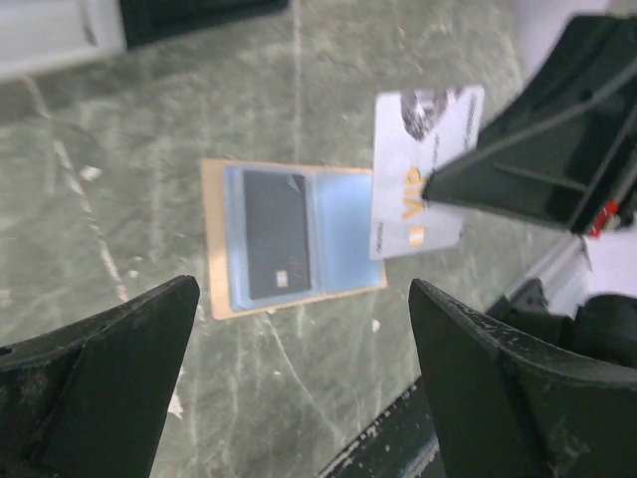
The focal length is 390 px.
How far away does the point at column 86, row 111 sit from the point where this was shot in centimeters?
21.3 centimetres.
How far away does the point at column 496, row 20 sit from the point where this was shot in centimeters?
51.0 centimetres.
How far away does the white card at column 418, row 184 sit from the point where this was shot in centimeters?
19.1 centimetres.
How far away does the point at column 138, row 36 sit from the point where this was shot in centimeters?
20.1 centimetres.
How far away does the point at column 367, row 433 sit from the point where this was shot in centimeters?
32.7 centimetres.
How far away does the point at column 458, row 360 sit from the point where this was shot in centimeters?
10.3 centimetres.
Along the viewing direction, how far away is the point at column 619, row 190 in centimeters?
18.5 centimetres.
